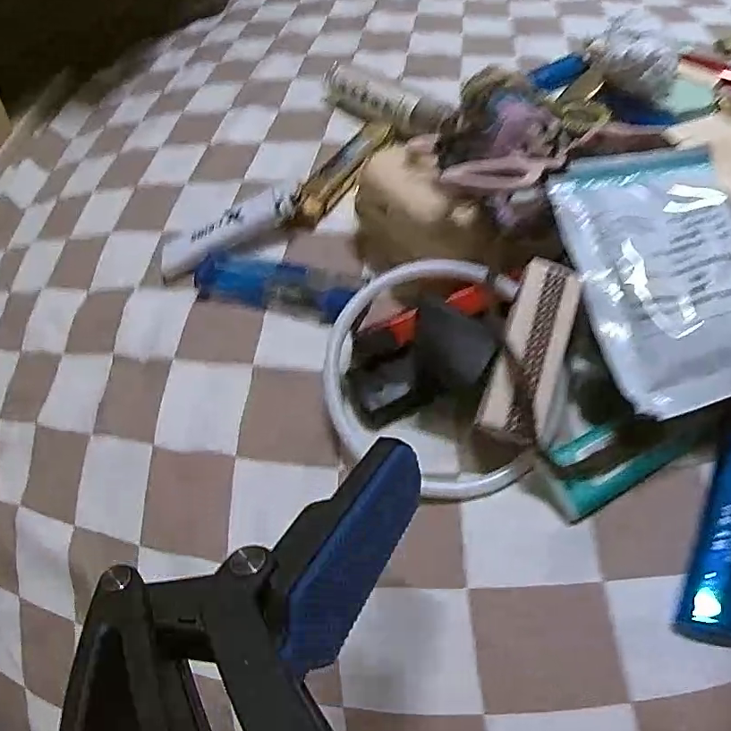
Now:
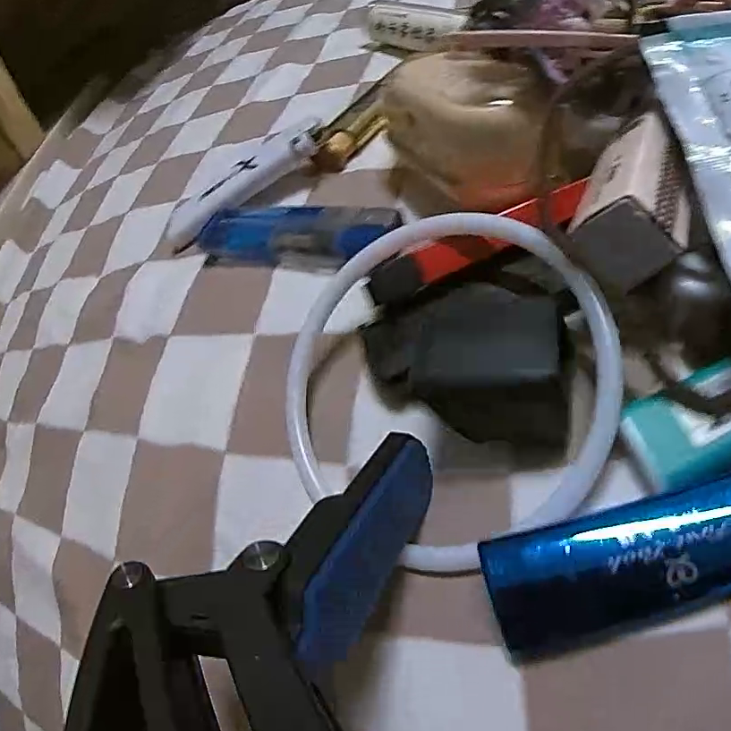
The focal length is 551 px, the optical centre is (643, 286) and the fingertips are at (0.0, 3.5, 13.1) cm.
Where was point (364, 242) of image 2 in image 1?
[345, 301]
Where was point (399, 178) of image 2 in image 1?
[362, 244]
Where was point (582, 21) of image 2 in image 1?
[519, 154]
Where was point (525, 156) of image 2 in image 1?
[468, 256]
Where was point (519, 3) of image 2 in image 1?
[477, 144]
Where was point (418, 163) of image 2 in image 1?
[381, 236]
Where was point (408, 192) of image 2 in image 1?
[371, 258]
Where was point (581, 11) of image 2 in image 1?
[520, 145]
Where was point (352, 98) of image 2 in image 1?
[317, 160]
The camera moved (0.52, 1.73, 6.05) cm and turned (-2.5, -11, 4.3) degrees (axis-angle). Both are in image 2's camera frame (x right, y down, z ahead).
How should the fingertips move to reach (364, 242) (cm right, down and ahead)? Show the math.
Match in image 1: (345, 301)
Lens distortion: too large to triangulate
Depth by eye ≈ 14.4 cm
Right of the camera ≈ -8.0 cm
Down from the camera ≈ -1.2 cm
Offset = (right, down, depth) − fingertips = (-8.0, -1.2, 14.4) − (0.0, 3.5, 13.1) = (-8.0, -4.7, 1.3) cm
Would closing now pinch that exact spot? no
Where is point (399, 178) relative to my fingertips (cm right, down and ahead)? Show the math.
Match in image 1: (362, 244)
Lens distortion: too large to triangulate
Depth by eye ≈ 17.8 cm
Right of the camera ≈ -8.6 cm
Down from the camera ≈ -3.8 cm
Offset = (right, down, depth) − fingertips = (-8.6, -3.8, 17.8) − (0.0, 3.5, 13.1) = (-8.6, -7.3, 4.7) cm
Would closing now pinch that exact spot? no
